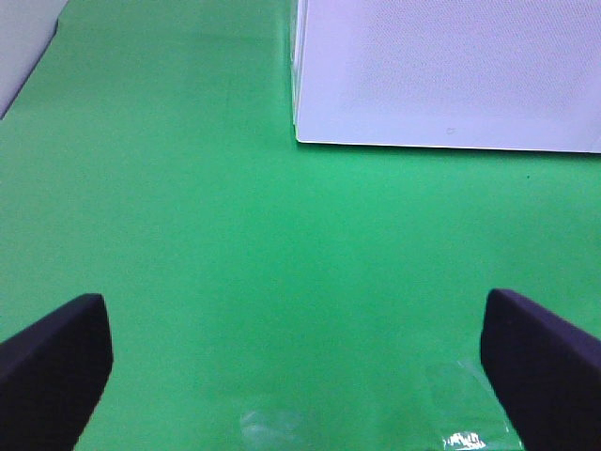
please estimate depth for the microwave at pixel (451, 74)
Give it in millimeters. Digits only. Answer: 466
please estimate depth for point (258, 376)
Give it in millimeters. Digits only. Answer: 359
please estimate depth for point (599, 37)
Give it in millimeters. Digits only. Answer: 437
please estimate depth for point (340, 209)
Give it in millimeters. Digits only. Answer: 481
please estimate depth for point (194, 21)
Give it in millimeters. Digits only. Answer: 739
